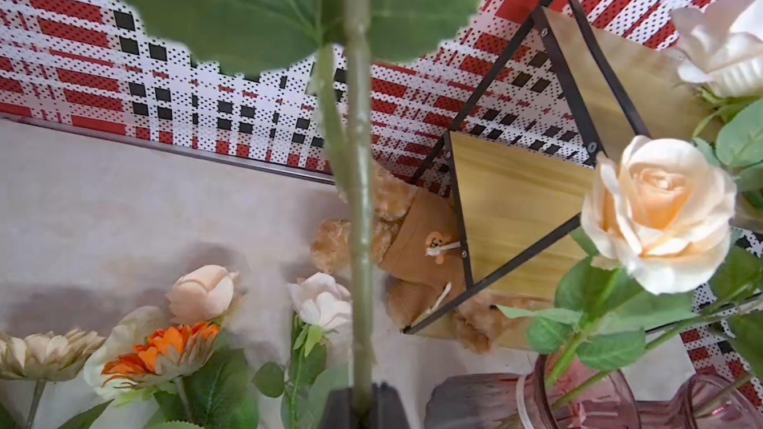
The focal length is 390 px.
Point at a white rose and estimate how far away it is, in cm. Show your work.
Pixel: (657, 205)
Edges: (618, 261), (702, 155)
Apparent span = √((702 − 618)² + (261 − 155)²) = 135 px
Physical span ≈ 7.0 cm
Depth = focal length × physical span ÷ apparent span = 390 × 7.0 ÷ 135 = 20.2 cm
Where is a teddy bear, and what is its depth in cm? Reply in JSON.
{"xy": [413, 250], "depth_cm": 49.4}
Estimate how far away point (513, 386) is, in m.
0.365
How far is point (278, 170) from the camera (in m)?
0.604
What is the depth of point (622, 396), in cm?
33.2
